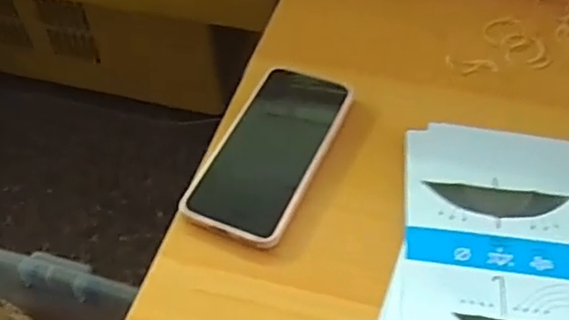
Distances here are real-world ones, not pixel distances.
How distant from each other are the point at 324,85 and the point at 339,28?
83 millimetres

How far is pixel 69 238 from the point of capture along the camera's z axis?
1116mm

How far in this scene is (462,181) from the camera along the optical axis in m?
0.446

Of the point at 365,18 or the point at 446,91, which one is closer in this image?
the point at 446,91

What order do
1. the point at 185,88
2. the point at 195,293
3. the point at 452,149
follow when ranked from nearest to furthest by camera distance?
1. the point at 195,293
2. the point at 452,149
3. the point at 185,88

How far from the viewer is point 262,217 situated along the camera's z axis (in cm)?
43.3

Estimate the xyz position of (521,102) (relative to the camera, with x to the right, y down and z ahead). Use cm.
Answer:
(19.0, -4.6, 51.1)

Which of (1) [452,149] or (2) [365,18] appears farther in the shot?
(2) [365,18]

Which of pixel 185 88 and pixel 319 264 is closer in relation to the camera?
pixel 319 264

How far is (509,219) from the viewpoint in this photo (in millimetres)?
423

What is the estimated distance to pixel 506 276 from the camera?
15.60 inches

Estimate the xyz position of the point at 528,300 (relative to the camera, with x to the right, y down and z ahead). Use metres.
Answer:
(0.148, 0.085, 0.386)

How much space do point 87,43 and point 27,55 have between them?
0.682 ft

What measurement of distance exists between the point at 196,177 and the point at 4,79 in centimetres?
117.5

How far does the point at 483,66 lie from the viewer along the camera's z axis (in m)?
0.532

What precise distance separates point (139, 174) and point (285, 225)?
0.866 m

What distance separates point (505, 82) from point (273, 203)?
0.228 meters

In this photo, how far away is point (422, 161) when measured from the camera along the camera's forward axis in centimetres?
45.8

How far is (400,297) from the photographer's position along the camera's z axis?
1.285ft

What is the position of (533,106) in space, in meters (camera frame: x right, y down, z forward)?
(0.198, -0.042, 0.508)

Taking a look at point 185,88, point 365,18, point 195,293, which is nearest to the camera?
point 195,293

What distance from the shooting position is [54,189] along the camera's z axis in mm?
1145

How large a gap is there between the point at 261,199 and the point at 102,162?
2.783ft
